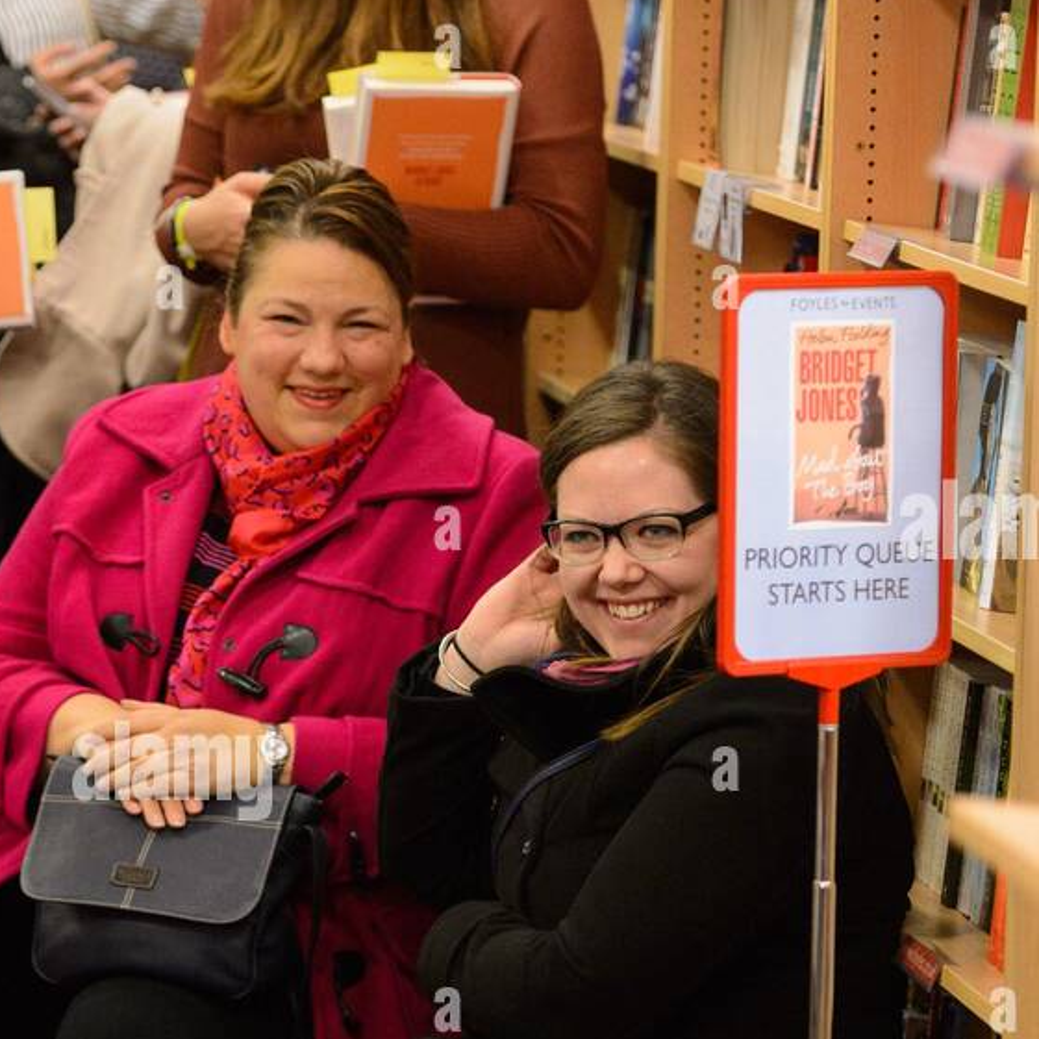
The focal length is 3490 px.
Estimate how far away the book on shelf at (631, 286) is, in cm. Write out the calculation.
Endpoints: (638, 210), (631, 361)
True size ≈ 20.0 cm
Size in the image = √((638 - 631)² + (361 - 210)²) = 151 px
Depth = focal length × true size / size in the image = 3490 × 20.0 / 151 = 462.3 cm
